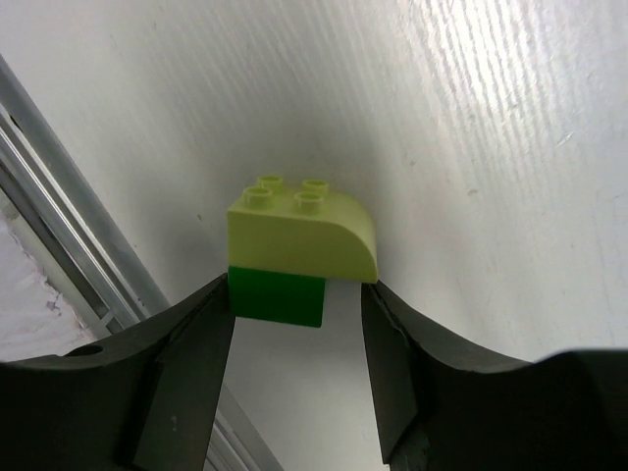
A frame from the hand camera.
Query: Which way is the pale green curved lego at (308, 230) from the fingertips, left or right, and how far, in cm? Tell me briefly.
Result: It comes to 0.5cm right.
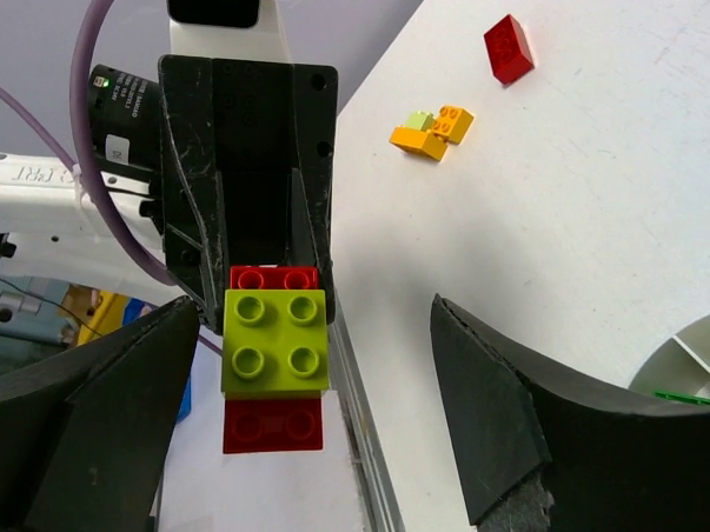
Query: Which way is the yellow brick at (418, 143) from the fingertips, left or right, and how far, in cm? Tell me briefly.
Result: It comes to 9.5cm right.
